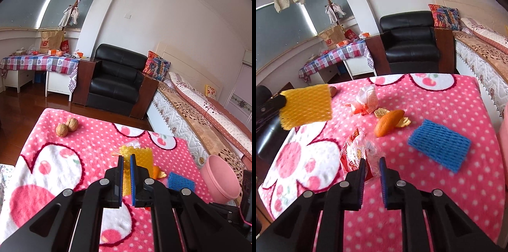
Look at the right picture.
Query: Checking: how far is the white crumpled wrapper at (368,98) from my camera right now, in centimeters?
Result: Maybe 22.3 centimeters.
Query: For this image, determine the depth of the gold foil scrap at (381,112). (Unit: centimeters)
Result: The camera is 22.5 centimeters from the gold foil scrap at (381,112).
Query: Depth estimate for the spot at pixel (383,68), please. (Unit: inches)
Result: That's 49.2 inches.
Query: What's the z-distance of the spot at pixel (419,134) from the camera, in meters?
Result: Looks like 0.175 meters.
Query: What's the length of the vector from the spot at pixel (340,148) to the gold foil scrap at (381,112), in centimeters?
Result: Roughly 10.2 centimeters.
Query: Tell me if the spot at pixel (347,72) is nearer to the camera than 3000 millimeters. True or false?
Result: True.
